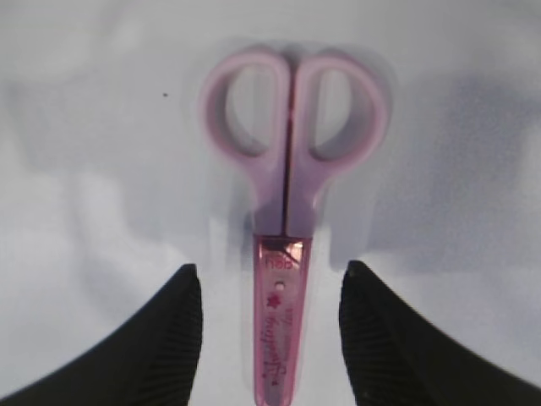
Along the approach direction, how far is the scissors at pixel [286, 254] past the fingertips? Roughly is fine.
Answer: 0.01 m.
